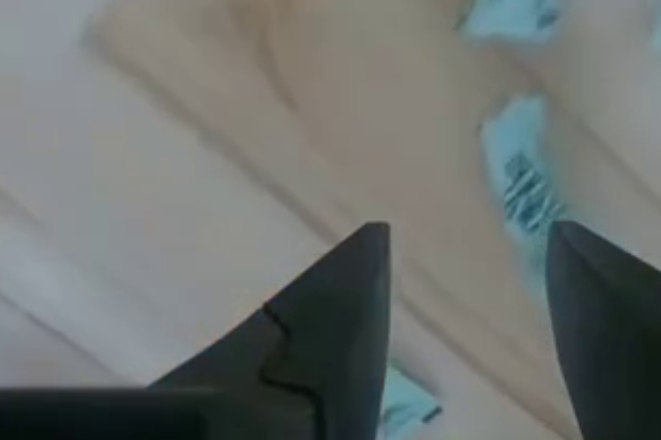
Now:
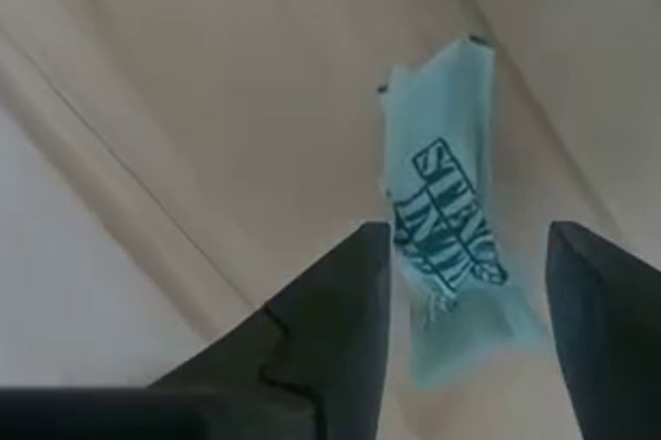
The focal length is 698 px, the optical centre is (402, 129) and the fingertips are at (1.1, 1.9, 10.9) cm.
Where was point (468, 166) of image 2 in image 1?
[539, 165]
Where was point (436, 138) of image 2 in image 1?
[516, 152]
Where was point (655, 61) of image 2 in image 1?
[642, 80]
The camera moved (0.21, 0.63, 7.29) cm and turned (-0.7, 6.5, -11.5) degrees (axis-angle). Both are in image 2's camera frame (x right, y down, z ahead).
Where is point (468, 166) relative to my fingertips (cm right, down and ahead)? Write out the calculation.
In image 1: (539, 165)
Lens distortion: small
With the camera's turn undone = (539, 165) rotated by (0.7, -6.5, 11.5) degrees = (450, 174)
Parallax in x = 450 - 468 = -18 px
Pixels from centre = 450 - 402 = 48 px
Depth = (focal length × move right - pixels from centre × move ahead) / parallax = (698 × 0.21 - 48 × 7.29) / (-18) = (146.58 - 349.92) / (-18) = -203.34 / (-18) = 11.3 cm
Right of the camera = (x - centre x) × depth / focal length = (468 - 402) × 11.3 / 698 = 1.1 cm
Down from the camera = (y - centre y) × depth / focal length = (166 - 129) × 11.3 / 698 = 0.6 cm
Offset = (right, down, depth) - fingertips = (1.1, 0.6, 11.3) - (1.1, 1.9, 10.9) = (0.0, -1.3, 0.4) cm
If I closed now, would that point be between the fingertips? maybe
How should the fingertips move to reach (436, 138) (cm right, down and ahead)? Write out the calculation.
In image 1: (516, 152)
Lens distortion: small, but there's too little parallax to triangulate reliably
Depth by eye ≈ 10.8 cm
Right of the camera = (x - centre x) × depth / focal length = (436 - 402) × 10.8 / 698 = 0.5 cm
Down from the camera = (y - centre y) × depth / focal length = (138 - 129) × 10.8 / 698 = 0.1 cm
Offset = (right, down, depth) - fingertips = (0.5, 0.1, 10.8) - (1.1, 1.9, 10.9) = (-0.6, -1.8, -0.1) cm
If I closed now, would that point be between the fingertips? maybe
